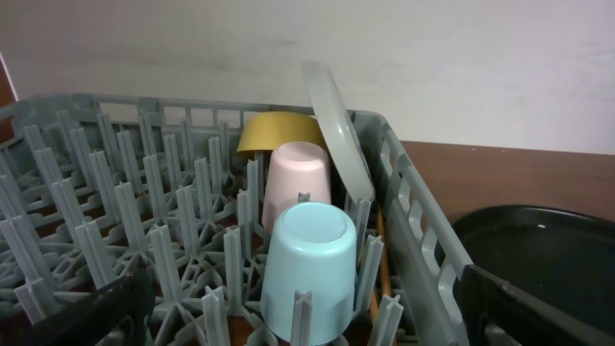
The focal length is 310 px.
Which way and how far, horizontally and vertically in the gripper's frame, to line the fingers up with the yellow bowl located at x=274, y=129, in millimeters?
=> The gripper should go 39 mm left and 40 mm down.
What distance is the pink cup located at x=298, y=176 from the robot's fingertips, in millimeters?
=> I estimate 197 mm.
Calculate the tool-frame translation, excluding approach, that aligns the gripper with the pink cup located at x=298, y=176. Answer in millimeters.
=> The sideways and vertical offset from the gripper's axis to the pink cup located at x=298, y=176 is 9 mm left and 58 mm down.
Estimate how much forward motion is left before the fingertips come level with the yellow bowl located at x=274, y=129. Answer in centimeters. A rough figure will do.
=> 27 cm more.
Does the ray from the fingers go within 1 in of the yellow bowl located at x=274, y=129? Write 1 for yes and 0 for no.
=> 0
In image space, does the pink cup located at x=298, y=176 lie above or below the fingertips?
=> In the image, the pink cup located at x=298, y=176 is above the fingertips.
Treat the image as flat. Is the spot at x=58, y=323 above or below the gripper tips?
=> In the image, the spot at x=58, y=323 is below the gripper tips.
